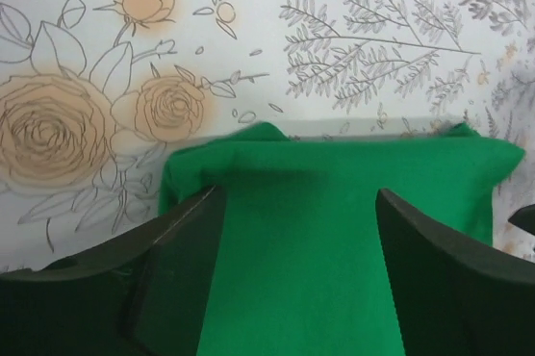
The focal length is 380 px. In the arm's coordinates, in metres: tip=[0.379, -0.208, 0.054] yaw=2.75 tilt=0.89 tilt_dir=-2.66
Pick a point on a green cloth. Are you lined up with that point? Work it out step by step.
Green cloth: at (300, 305)
Going straight down, the gripper lands at: (266, 181)
Gap right in the picture ≈ 0.018 m
Gap up in the picture ≈ -0.070 m
Picture right, in the arm's axes = (cos(yaw), sin(yaw)) = (cos(2.75), sin(2.75)) = (-0.924, 0.382)
Picture up, in the arm's axes = (-sin(yaw), cos(yaw)) = (-0.382, -0.924)
Move = gap right * picture right + gap up * picture up = 0.018 * (-0.924, 0.382) + (-0.070) * (-0.382, -0.924) = (0.010, 0.072) m
Goal = tip + move = (0.379, -0.208) + (0.010, 0.072) = (0.389, -0.136) m
Length of the move = sqrt(0.010^2 + 0.072^2) = 0.073 m
Lined up (within 0.02 m)? 0.073 >= 0.02, so no
